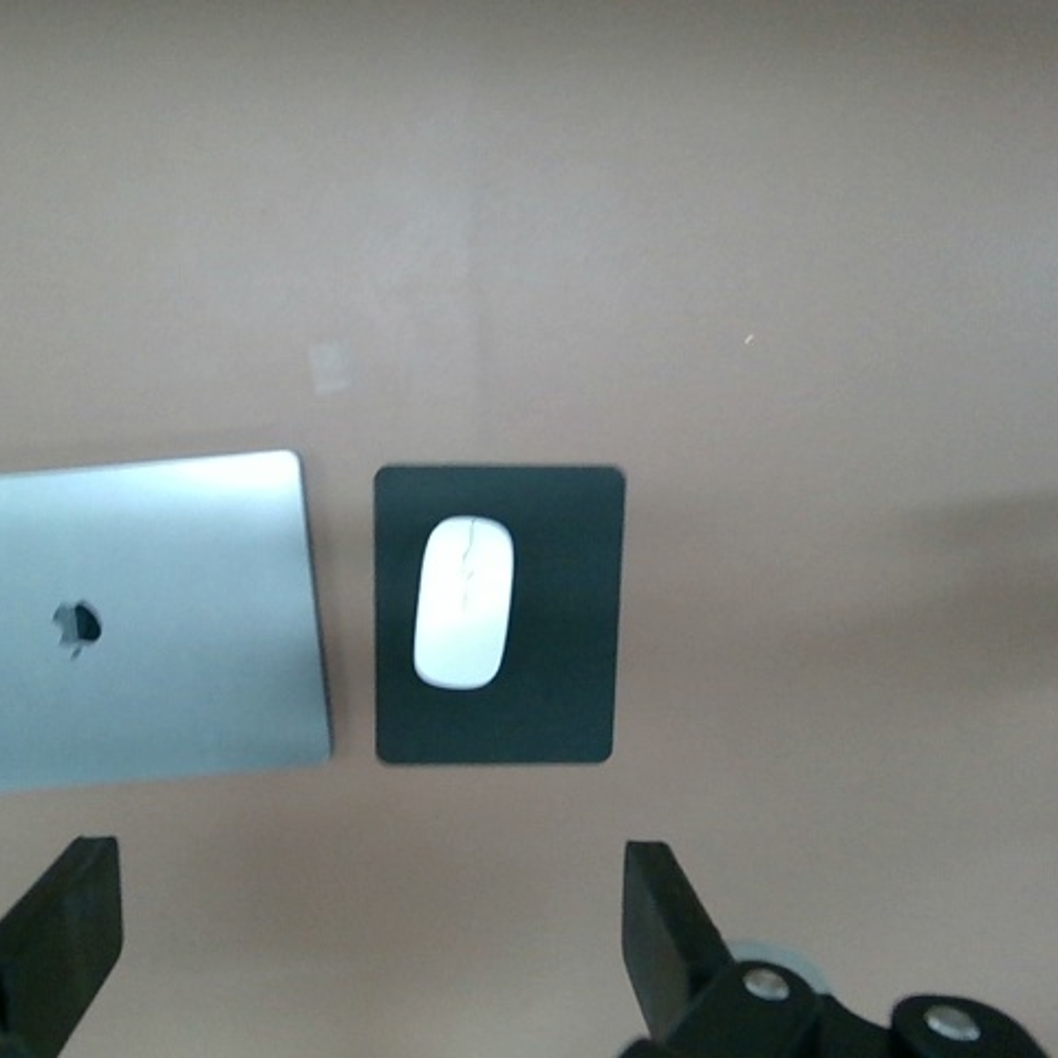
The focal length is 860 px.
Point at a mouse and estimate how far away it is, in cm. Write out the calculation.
Pixel: (468, 567)
Edge pixels: (455, 687), (472, 516)
Size in pixels = sqrt((472 - 455)^2 + (687 - 516)^2) = 172 px
True size ≈ 11.7 cm
Distance from the camera = focal length * true size / size in pixels = 860 * 11.7 / 172 = 58.5 cm
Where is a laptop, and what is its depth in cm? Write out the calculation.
Pixel: (95, 622)
Edge pixels: (63, 471), (89, 782)
Size in pixels = sqrt((89 - 63)^2 + (782 - 471)^2) = 312 px
True size ≈ 21.2 cm
Distance from the camera = focal length * true size / size in pixels = 860 * 21.2 / 312 = 58.4 cm
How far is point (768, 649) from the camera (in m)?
0.583
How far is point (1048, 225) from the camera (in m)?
0.534
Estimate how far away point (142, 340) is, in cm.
53.1
